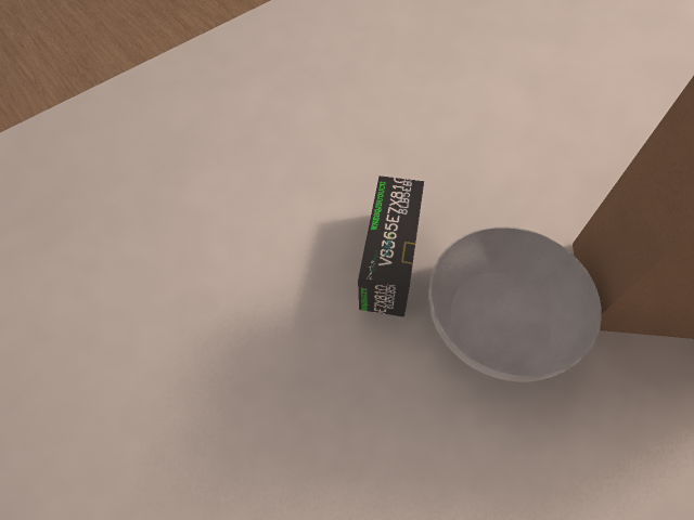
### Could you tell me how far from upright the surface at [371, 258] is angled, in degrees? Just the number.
90

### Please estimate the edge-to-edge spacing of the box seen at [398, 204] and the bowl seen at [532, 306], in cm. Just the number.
1

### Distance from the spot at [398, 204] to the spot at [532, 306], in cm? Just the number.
11

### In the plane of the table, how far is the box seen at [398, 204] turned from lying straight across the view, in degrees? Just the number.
79

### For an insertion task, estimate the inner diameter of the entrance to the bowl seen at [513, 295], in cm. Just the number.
9

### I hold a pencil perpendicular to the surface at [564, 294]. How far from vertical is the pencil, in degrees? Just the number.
51

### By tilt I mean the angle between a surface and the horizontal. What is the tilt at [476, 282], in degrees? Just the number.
1

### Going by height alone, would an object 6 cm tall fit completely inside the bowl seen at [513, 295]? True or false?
false

